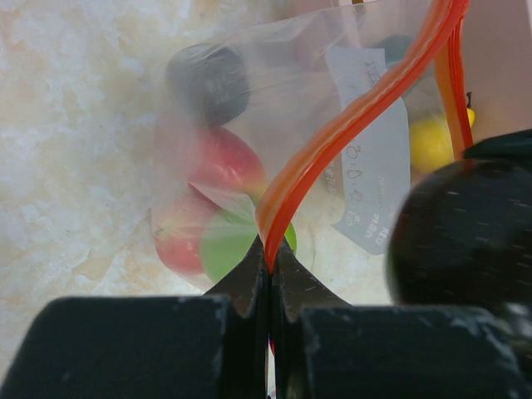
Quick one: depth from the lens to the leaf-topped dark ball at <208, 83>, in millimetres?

roughly 361 millimetres

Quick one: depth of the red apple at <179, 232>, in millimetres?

roughly 343 millimetres

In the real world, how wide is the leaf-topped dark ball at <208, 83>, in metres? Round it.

roughly 0.09 metres

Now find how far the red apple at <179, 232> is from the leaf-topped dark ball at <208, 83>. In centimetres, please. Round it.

roughly 17 centimetres

